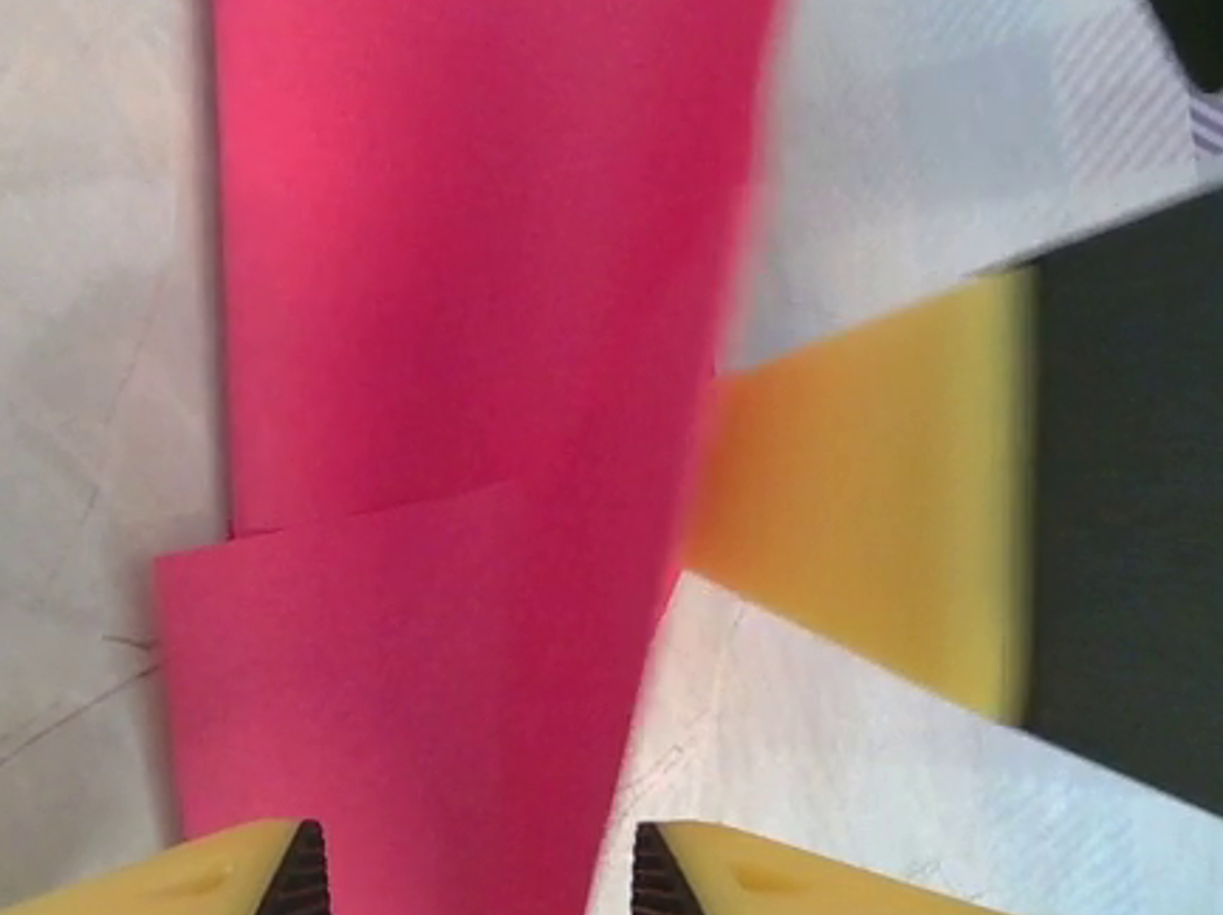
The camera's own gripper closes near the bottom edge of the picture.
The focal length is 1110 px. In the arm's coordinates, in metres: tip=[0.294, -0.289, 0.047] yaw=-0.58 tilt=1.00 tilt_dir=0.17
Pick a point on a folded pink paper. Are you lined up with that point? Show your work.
Folded pink paper: at (487, 201)
Spot straight below the gripper: (258, 836)
Offset right in the image ~ 0.024 m
Offset up in the image ~ 0.072 m
Image right, in the arm's axes = (cos(yaw), sin(yaw)) = (cos(-0.58), sin(-0.58)) = (0.836, -0.548)
Image up, in the arm's axes = (-sin(yaw), cos(yaw)) = (0.548, 0.836)
Move = offset right * image right + offset up * image up = 0.024 * (0.836, -0.548) + 0.072 * (0.548, 0.836) = (0.060, 0.047) m
Target = tip + move = (0.294, -0.289) + (0.060, 0.047) = (0.354, -0.242) m
Length of the move = sqrt(0.060**2 + 0.047**2) = 0.076 m
Lined up (within 0.02 m)? 0.076 >= 0.02, so no
